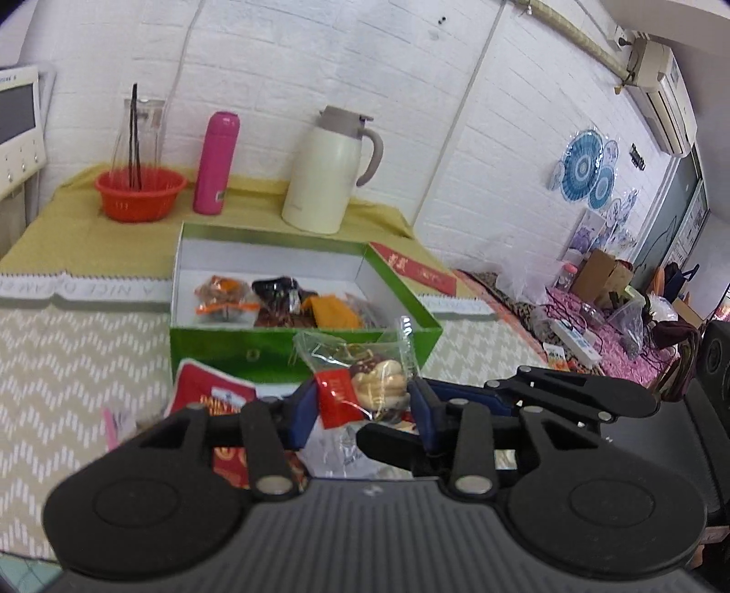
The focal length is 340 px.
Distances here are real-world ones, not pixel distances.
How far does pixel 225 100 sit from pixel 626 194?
5.959ft

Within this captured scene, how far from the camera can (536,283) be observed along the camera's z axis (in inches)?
42.16

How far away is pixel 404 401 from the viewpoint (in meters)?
0.147

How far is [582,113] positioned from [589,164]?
238mm

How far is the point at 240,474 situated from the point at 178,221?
49.2cm

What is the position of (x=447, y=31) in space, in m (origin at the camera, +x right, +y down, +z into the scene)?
(0.172, -0.659, 0.614)

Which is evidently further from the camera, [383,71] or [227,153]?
[383,71]

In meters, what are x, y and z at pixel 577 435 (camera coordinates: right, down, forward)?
(0.055, 0.036, 0.076)

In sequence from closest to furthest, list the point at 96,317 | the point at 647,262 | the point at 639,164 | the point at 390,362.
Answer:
1. the point at 390,362
2. the point at 96,317
3. the point at 639,164
4. the point at 647,262

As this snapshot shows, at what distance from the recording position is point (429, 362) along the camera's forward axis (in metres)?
0.432

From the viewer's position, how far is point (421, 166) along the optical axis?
2.718ft

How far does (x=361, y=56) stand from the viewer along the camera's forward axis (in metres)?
0.592

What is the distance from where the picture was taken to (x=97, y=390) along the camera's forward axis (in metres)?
0.211

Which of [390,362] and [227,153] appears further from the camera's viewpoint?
[227,153]

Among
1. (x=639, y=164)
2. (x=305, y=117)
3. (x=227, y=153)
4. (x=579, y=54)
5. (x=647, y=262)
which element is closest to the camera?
(x=227, y=153)

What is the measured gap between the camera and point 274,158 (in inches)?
26.03

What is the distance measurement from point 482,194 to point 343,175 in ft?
1.693

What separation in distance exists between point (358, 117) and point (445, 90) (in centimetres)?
30.2

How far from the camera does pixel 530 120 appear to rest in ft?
2.851

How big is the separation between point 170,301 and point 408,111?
26.35 inches

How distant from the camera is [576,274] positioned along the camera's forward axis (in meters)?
1.430

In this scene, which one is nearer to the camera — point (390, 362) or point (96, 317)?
point (390, 362)

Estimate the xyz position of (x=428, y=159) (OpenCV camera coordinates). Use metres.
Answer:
(0.135, -0.374, 0.823)
